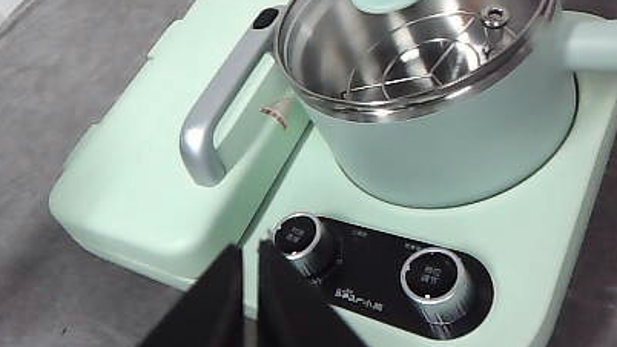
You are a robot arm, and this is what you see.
In the horizontal range covered by the lid at (413, 19) and the pot handle at (201, 160), is the pot handle at (201, 160) at the left or right end?
left
A sideways reach starts at the lid at (413, 19) and ends at the pot handle at (201, 160). Which image direction is that, left or right?
left
